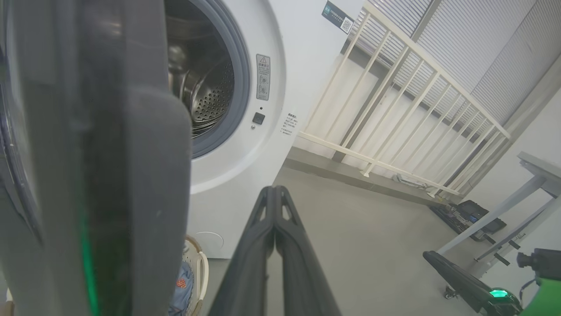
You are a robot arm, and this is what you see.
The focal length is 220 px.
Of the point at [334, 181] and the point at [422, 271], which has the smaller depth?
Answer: point at [422, 271]
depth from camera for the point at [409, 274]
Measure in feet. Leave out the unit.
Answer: 3.2
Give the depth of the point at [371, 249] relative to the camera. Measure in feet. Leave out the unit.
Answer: 3.3
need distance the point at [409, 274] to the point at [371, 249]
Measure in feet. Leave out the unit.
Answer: 0.6
